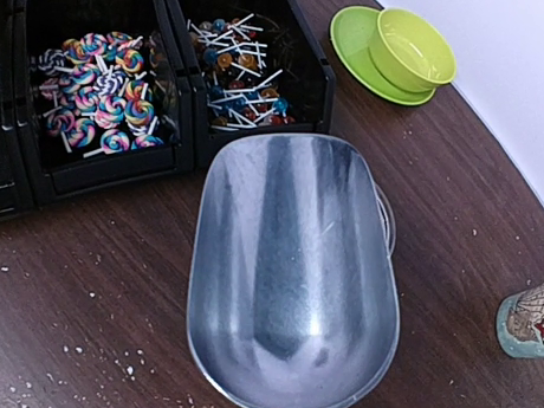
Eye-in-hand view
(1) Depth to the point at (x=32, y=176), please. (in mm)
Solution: around 238 millimeters
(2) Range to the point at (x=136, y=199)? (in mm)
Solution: around 307 millimeters
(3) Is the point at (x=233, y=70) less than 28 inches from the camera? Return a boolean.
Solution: true
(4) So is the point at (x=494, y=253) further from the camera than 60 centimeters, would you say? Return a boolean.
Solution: false
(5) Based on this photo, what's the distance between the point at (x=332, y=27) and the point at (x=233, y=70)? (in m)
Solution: around 0.148 meters
